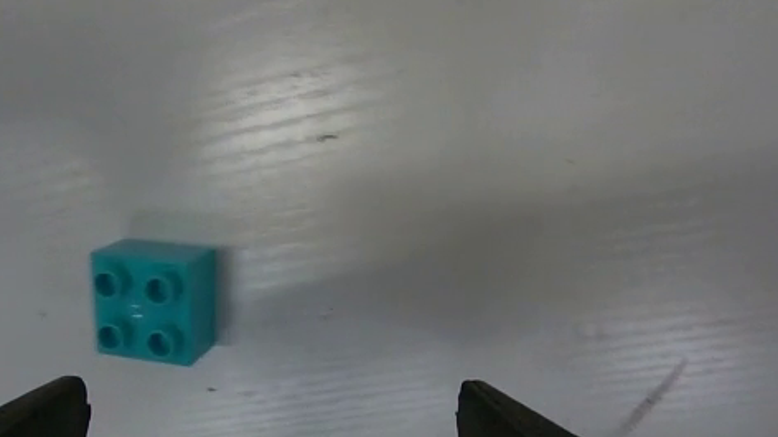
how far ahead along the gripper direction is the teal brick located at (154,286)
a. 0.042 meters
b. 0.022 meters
a. 0.042 meters

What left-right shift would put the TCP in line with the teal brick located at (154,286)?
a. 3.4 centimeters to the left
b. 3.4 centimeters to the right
a. 3.4 centimeters to the left

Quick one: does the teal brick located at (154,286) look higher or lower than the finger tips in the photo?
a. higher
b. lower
a. higher

